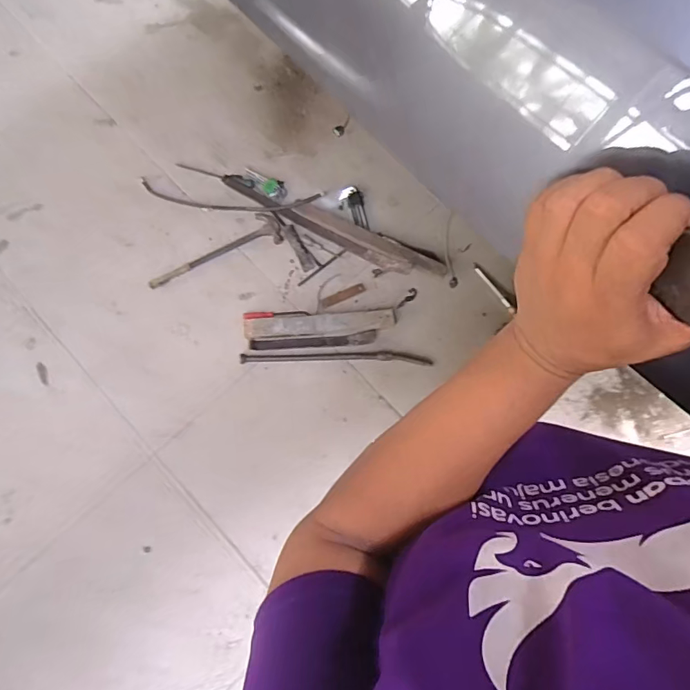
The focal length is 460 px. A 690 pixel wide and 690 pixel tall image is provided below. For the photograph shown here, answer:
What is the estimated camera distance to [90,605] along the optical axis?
1155 millimetres

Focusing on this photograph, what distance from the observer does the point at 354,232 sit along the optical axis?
1510 millimetres

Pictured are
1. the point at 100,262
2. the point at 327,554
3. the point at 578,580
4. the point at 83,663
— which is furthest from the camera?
the point at 100,262

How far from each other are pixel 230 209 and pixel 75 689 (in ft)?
4.532

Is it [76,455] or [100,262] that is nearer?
[76,455]

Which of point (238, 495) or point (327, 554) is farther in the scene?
point (238, 495)

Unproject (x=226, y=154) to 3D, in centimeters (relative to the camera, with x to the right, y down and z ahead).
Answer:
(-40.7, -65.2, 158.3)

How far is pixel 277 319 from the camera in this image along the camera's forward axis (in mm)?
1405

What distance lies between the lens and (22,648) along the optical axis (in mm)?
1078

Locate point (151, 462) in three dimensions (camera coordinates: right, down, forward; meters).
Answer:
(-0.551, 0.335, 1.284)

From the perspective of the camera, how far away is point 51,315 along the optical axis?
1.394m

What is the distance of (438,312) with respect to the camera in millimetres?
1422

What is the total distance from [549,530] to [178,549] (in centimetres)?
118.7

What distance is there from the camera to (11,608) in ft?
3.656

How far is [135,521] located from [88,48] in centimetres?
166.5

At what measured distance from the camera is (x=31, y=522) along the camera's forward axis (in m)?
1.206

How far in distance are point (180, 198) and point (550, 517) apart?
1.548 m

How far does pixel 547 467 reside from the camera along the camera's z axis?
0.363 meters

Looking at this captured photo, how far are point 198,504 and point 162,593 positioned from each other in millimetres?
236

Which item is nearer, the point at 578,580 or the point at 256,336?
the point at 578,580

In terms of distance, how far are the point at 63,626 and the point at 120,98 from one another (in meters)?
1.655

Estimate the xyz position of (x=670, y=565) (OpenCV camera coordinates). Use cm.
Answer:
(16.6, 11.3, 23.4)

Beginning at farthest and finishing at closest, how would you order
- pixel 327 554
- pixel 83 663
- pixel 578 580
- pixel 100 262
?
pixel 100 262 → pixel 83 663 → pixel 327 554 → pixel 578 580
